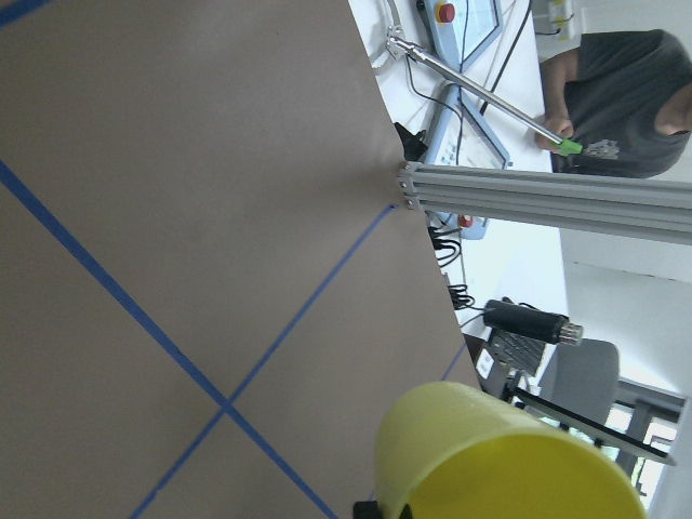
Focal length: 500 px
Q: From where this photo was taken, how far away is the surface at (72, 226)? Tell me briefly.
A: Close to 39.5 cm.
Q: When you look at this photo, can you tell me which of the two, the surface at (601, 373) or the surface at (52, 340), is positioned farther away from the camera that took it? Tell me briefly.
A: The surface at (601, 373), I'd say.
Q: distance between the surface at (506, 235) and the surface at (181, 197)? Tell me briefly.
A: Roughly 98.7 cm in a straight line.
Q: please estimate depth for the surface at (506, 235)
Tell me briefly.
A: Close to 127.4 cm.
